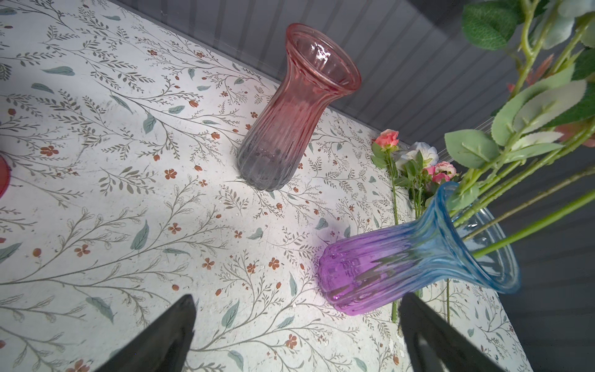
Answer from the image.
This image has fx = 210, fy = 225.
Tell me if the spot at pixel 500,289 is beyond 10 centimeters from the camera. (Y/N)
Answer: Y.
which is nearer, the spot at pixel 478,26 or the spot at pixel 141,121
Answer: spot at pixel 478,26
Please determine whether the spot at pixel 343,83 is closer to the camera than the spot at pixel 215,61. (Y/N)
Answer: Y.
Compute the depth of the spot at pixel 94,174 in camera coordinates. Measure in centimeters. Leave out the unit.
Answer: 26.2
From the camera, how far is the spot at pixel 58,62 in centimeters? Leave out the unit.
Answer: 30.6
